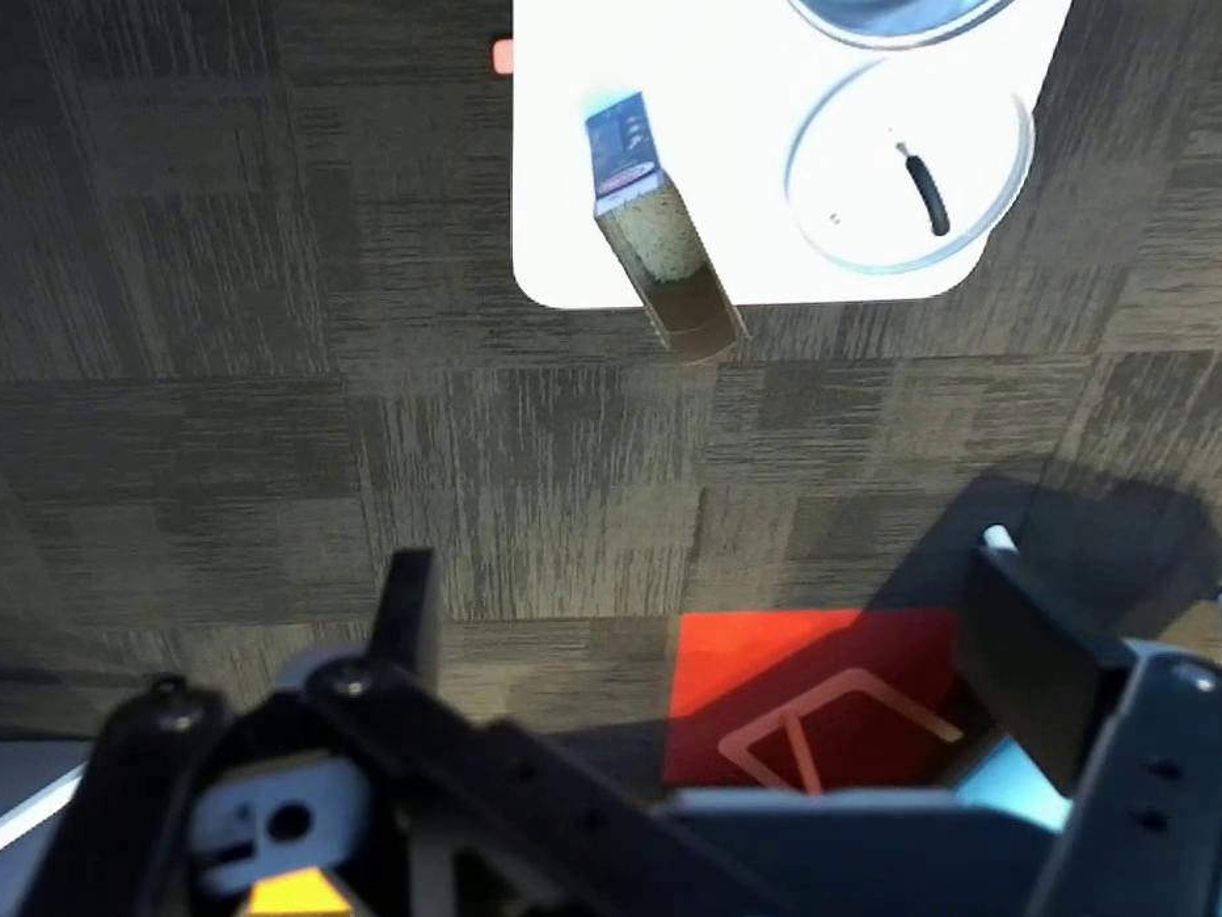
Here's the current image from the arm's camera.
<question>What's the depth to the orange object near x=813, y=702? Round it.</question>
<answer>Roughly 208 centimeters from the viewpoint.</answer>
